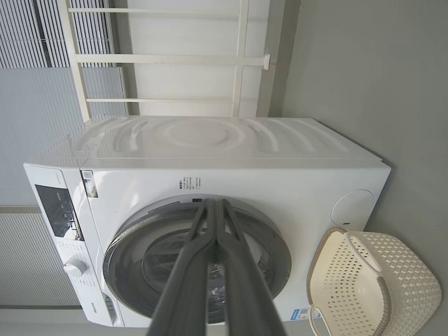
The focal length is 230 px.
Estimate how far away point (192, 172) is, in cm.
46.2
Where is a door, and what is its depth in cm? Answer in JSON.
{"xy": [134, 248], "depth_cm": 51.3}
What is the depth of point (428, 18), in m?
0.395
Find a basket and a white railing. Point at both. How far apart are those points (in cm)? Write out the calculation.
Basket: pixel (405, 280), depth ≈ 37.6 cm
White railing: pixel (171, 59), depth ≈ 100.8 cm
Offset across the image ≈ 83.4 cm
Depth offset = 100.8 - 37.6 = 63.2 cm
Straight-line distance = √(offset across the image² + depth offset²) = √(83.4² + 63.2²) = 104.6 cm
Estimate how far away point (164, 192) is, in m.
0.486
